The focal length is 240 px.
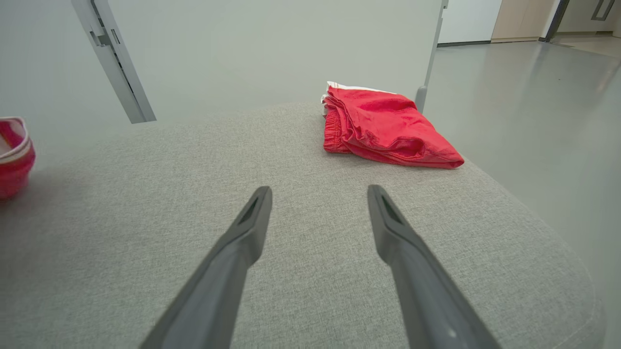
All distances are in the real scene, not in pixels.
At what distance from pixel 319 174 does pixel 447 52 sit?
320.6cm

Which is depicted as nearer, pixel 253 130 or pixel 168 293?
pixel 168 293

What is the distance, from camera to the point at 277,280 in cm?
18.1

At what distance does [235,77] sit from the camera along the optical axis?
72.7 centimetres

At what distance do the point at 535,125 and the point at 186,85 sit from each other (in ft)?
6.333

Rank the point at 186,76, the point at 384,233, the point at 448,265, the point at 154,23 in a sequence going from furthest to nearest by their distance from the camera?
1. the point at 186,76
2. the point at 154,23
3. the point at 448,265
4. the point at 384,233

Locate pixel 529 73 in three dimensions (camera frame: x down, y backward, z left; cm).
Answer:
(-93.6, -213.5, -205.1)

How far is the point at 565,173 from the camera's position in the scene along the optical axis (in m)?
1.067

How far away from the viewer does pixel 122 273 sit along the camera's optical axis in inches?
7.22

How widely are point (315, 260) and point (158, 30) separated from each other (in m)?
0.733

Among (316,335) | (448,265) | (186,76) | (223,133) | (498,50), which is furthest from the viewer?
(498,50)

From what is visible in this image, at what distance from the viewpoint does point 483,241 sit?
20.7 cm

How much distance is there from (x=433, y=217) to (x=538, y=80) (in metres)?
2.759

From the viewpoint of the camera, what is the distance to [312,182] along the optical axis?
0.263 m

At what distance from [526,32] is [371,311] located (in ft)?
14.147

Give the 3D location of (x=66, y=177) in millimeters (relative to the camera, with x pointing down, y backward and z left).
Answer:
(4, -278, 297)

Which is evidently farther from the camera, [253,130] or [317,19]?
[317,19]

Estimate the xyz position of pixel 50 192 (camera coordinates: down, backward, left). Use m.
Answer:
(0.021, -0.256, 0.295)

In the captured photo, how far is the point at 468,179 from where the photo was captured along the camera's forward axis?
0.274 metres

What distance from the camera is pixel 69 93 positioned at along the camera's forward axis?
63.2cm

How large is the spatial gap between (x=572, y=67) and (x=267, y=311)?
365.0cm

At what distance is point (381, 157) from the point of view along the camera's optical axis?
290 mm

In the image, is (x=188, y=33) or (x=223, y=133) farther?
(x=188, y=33)
